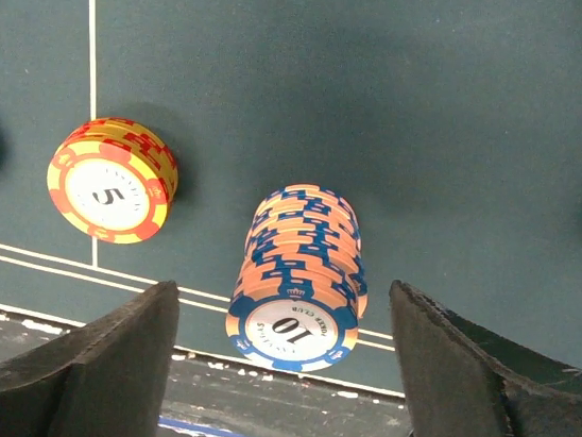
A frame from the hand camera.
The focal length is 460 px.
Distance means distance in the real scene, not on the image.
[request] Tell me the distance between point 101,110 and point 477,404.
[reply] Around 14.1 centimetres, point to point.
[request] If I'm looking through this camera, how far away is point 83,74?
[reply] The camera is 14.9 centimetres from point 83,74.
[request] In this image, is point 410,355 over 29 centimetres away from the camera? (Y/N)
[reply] N.
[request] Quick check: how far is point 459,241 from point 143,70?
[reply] My estimate is 12.8 centimetres.
